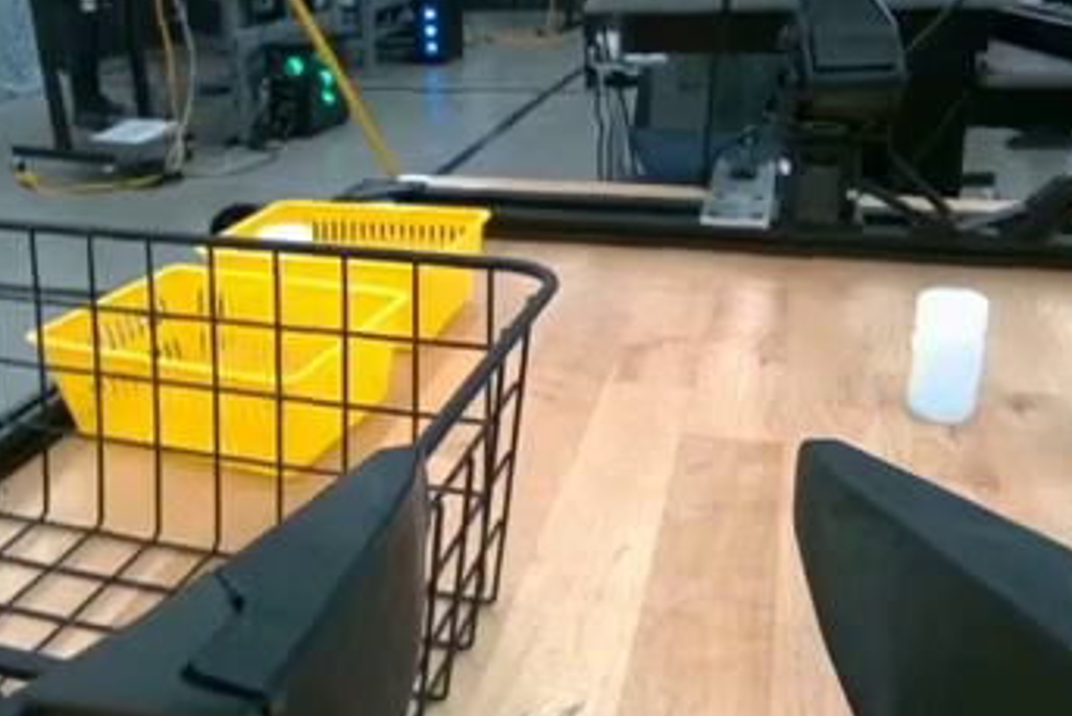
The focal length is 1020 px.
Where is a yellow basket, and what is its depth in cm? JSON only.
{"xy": [92, 332], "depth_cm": 46.0}
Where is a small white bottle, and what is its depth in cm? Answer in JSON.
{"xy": [954, 314], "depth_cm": 49.9}
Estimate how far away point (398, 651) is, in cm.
8.9
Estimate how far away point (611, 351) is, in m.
0.601
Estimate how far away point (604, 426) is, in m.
0.518
